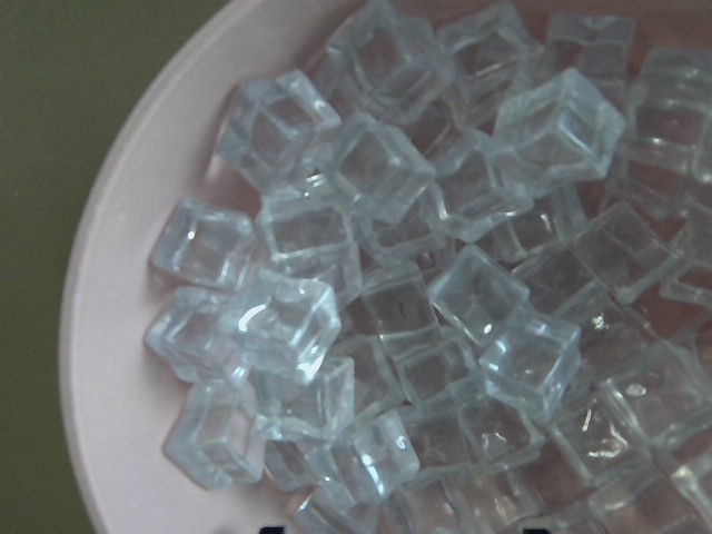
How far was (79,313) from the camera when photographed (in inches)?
4.42

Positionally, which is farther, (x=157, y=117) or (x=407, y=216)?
(x=407, y=216)

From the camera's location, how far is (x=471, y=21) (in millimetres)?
139

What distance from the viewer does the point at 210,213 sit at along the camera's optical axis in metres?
0.14

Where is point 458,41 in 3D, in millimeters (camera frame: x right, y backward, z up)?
(27, -139, 61)

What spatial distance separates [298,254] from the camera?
14.6 cm

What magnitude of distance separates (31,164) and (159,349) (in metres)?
0.12

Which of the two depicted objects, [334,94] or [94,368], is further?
[334,94]

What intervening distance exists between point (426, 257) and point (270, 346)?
53 mm

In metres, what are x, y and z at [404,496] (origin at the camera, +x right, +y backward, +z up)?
(0.015, -0.166, -0.075)

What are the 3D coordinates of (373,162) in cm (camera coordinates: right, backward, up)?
(0.4, -14.1, 2.8)

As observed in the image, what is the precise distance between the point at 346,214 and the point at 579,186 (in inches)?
2.75

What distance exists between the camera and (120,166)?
0.11 m

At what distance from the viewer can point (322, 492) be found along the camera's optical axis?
16.1cm

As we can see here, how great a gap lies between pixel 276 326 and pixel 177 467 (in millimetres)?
47

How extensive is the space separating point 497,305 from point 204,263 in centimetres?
8.7

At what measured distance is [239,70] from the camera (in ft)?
0.40

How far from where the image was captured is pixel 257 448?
0.481ft

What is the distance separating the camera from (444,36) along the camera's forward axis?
0.14 metres

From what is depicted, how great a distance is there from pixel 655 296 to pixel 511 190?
0.06 metres
